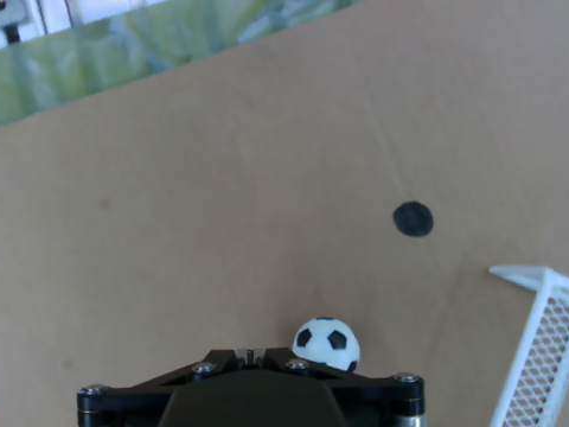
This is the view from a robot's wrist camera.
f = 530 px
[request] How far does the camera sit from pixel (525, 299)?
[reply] about 32 cm
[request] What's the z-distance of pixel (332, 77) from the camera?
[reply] about 33 cm
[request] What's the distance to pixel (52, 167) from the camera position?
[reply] about 31 cm
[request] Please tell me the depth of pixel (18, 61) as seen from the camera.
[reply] about 32 cm
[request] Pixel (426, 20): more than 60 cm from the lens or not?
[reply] no
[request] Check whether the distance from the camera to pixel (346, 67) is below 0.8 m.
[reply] yes
